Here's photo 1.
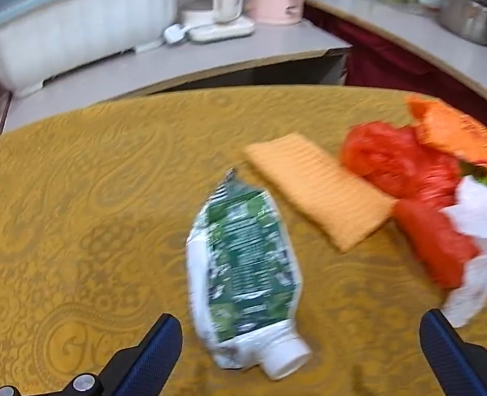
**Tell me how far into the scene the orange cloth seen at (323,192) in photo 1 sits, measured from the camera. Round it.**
26 cm

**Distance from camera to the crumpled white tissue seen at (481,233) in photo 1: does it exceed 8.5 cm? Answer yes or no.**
yes

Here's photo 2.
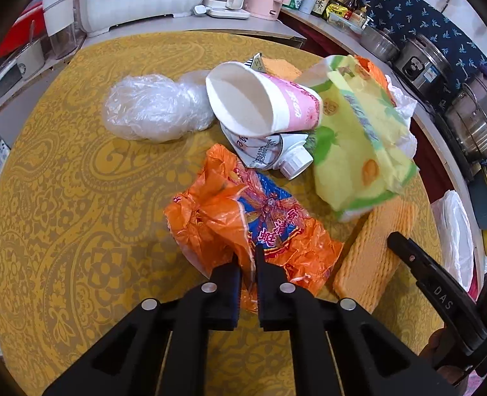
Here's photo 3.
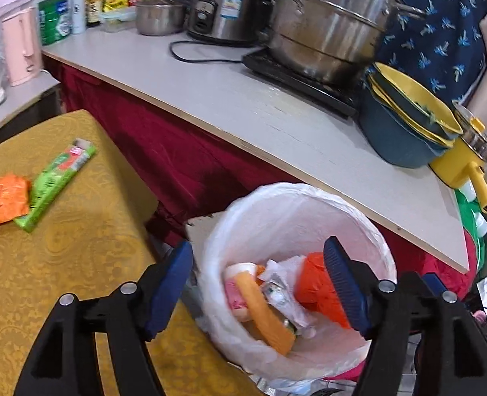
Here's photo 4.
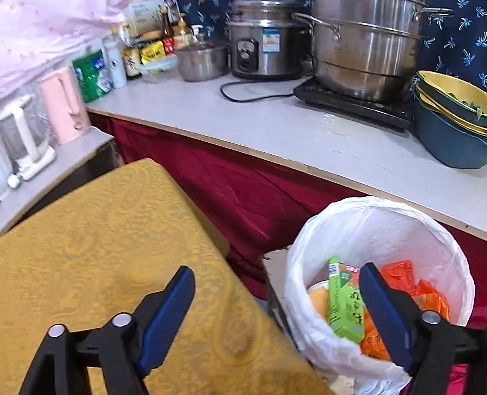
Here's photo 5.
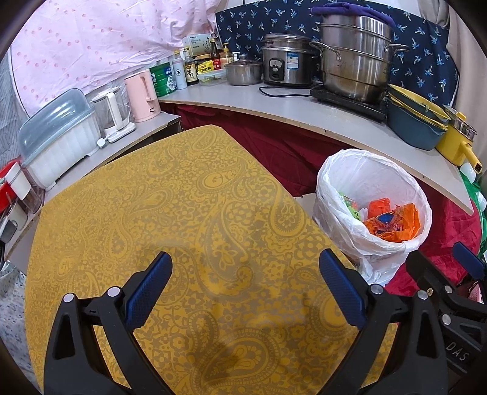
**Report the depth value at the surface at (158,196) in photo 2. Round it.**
14 cm

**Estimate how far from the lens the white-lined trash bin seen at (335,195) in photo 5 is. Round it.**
26 cm

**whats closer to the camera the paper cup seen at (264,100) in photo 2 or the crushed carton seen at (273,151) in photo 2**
the paper cup

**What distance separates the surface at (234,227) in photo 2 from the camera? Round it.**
9 cm

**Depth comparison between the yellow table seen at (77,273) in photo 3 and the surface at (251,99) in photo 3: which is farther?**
the surface at (251,99) in photo 3

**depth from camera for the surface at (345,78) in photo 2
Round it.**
15 cm

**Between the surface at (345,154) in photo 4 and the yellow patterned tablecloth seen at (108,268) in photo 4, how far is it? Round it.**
42 cm

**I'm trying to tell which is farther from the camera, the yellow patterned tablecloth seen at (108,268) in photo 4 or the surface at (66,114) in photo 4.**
the surface at (66,114) in photo 4

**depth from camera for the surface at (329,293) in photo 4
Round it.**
33 cm

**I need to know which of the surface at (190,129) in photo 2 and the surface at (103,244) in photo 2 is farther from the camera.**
the surface at (190,129) in photo 2

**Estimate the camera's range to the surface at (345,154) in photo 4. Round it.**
42 cm

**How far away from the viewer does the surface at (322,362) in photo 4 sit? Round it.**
21 cm

